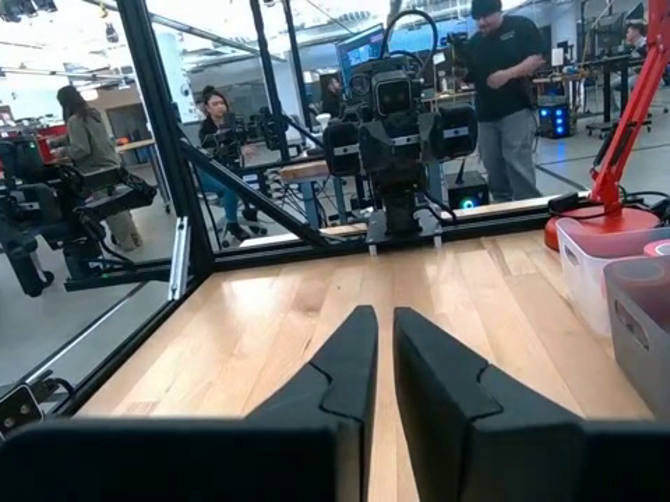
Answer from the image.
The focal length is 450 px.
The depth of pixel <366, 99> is 61 cm.
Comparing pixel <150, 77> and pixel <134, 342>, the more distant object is pixel <150, 77>.
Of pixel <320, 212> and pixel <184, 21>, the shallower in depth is pixel <320, 212>.
